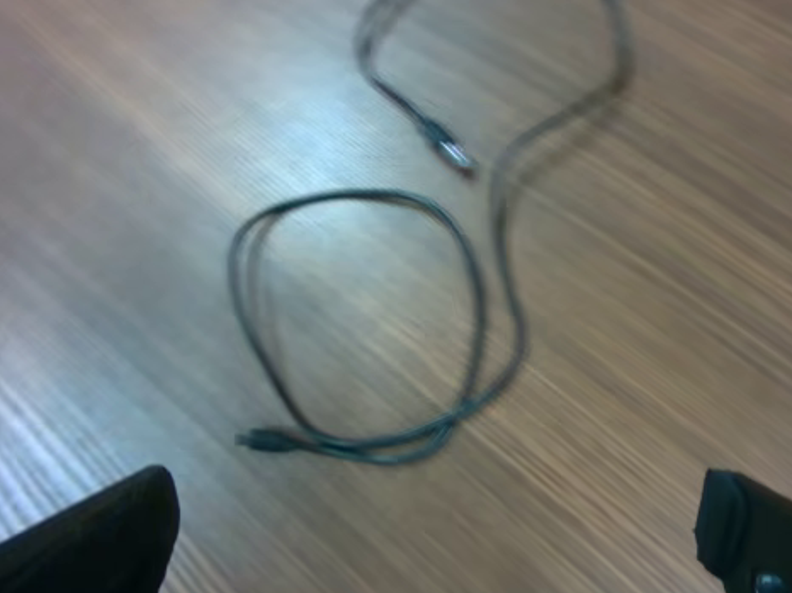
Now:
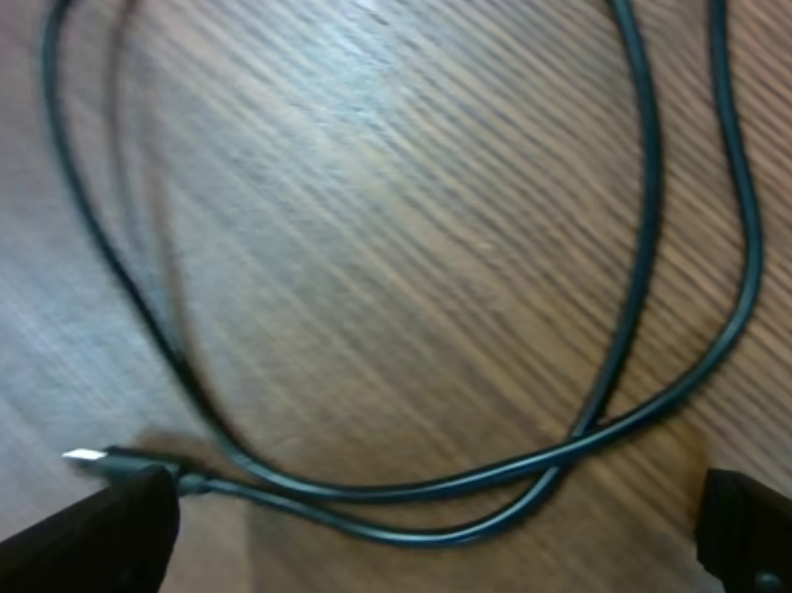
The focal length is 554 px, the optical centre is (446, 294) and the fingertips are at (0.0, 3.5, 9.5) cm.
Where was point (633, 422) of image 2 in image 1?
[477, 402]
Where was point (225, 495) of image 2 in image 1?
[302, 451]
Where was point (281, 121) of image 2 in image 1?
[327, 285]
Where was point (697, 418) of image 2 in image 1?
[505, 401]
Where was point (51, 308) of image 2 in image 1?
[218, 373]
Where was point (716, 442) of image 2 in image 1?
[513, 411]
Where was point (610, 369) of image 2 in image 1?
[468, 382]
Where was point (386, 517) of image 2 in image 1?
[378, 453]
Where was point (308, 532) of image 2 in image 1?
[340, 465]
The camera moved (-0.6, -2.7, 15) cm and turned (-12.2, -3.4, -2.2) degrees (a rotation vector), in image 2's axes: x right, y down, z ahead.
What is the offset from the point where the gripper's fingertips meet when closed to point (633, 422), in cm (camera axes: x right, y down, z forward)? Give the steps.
In image 1: (477, 402)
Lens distortion: small
With the camera's turn undone = (477, 402) rotated by (12.2, 3.4, 2.2) degrees = (507, 285)
Shift in y = 285 − 422 = -137 px
Pixels from centre = 285 − 294 = -9 px
Depth = (focal length × move down − pixels from centre × move ahead) / shift = (554 × (-2.7) − (-9) × 15) / (-137) = (-1495.8 − (-135)) / (-137) = -1360.8 / (-137) = 9.9 cm
Right of the camera = (x − centre x) × depth / focal length = (633 − 446) × 9.9 / 554 = 3.3 cm
Down from the camera = (y − centre y) × depth / focal length = (422 − 294) × 9.9 / 554 = 2.3 cm
From the fingertips = (right, down, depth) − fingertips = (3.3, 2.3, 9.9) − (0.0, 3.5, 9.5) = (3.3, -1.2, 0.4) cm
Between the fingers? maybe
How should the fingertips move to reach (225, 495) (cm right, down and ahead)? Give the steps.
In image 1: (302, 451)
Lens distortion: small
With the camera's turn undone = (302, 451) rotated by (12.2, 3.4, 2.2) degrees = (338, 323)
Shift in y = 323 − 495 = -172 px
Pixels from centre = 323 − 294 = 29 px
Depth = (focal length × move down − pixels from centre × move ahead) / shift = (554 × (-2.7) − 29 × 15) / (-172) = (-1495.8 − 435) / (-172) = -1930.8 / (-172) = 11.2 cm
Right of the camera = (x − centre x) × depth / focal length = (225 − 446) × 11.2 / 554 = -4.5 cm
Down from the camera = (y − centre y) × depth / focal length = (495 − 294) × 11.2 / 554 = 4.1 cm
From the fingertips = (right, down, depth) − fingertips = (-4.5, 4.1, 11.2) − (0.0, 3.5, 9.5) = (-4.5, 0.6, 1.7) cm
Between the fingers? maybe
